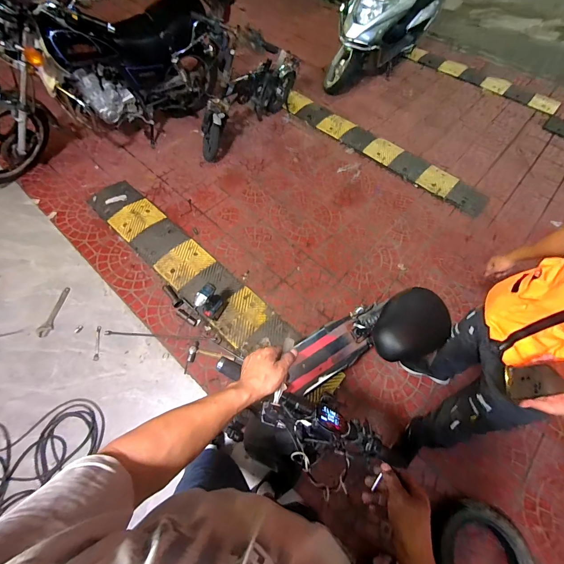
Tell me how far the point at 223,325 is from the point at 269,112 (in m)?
1.93

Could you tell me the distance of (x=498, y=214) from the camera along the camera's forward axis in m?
2.17

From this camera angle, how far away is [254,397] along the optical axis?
55.5 cm

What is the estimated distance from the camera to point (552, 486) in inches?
53.24

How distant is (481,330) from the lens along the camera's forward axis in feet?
3.22

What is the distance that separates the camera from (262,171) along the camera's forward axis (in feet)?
7.25

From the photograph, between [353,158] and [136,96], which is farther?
[353,158]

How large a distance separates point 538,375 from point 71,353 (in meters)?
1.85

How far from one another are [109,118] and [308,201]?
4.903ft

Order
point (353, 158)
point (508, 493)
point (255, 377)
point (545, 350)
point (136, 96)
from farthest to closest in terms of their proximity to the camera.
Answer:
point (353, 158)
point (136, 96)
point (508, 493)
point (545, 350)
point (255, 377)

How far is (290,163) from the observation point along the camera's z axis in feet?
7.53

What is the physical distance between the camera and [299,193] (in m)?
2.14

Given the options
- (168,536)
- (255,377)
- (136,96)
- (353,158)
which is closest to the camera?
(168,536)

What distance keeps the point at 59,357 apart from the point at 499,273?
6.640ft

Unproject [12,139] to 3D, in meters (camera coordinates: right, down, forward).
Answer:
(-1.722, -0.908, 1.813)

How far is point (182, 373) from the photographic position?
4.818 feet

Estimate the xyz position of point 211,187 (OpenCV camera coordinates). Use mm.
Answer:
(-511, -681, 2094)

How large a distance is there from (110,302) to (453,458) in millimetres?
1954

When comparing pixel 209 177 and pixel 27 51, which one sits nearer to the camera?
pixel 27 51

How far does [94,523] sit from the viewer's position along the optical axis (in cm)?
26.5

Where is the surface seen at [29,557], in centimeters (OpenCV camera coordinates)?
(-18.2, 19.8, 20.8)

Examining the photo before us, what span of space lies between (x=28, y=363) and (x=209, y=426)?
1.54 metres

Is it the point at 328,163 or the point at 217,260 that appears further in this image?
the point at 328,163
